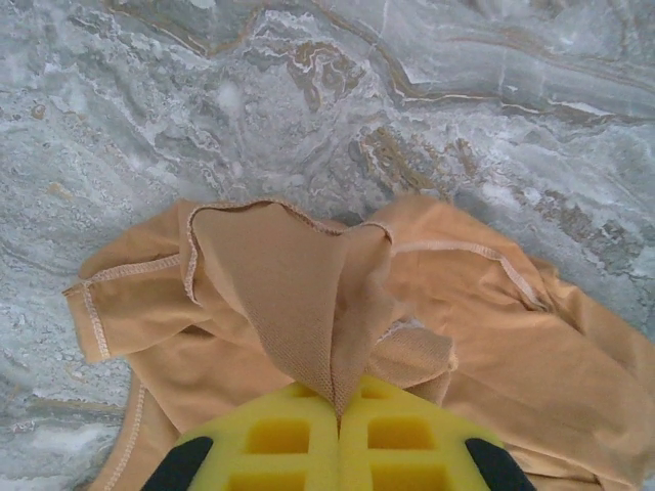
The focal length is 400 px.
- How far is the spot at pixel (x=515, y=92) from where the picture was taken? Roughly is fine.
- approx. 13 inches
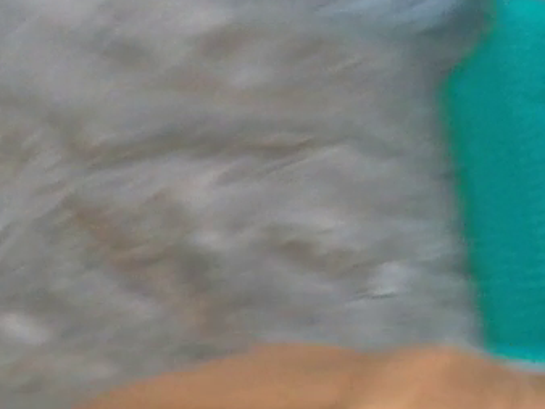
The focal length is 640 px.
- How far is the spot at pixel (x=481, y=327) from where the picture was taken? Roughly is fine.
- approx. 23 inches
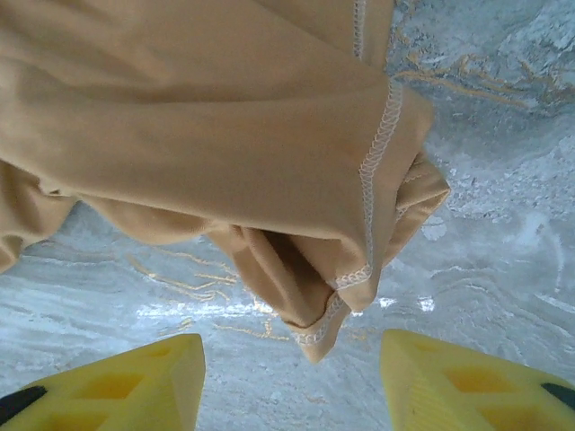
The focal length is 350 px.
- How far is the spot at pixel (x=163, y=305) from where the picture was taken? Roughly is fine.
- approx. 8 inches
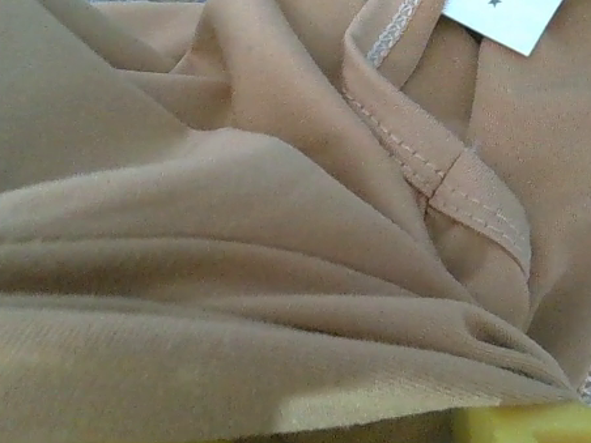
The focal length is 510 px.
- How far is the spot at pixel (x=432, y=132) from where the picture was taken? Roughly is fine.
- approx. 4 inches
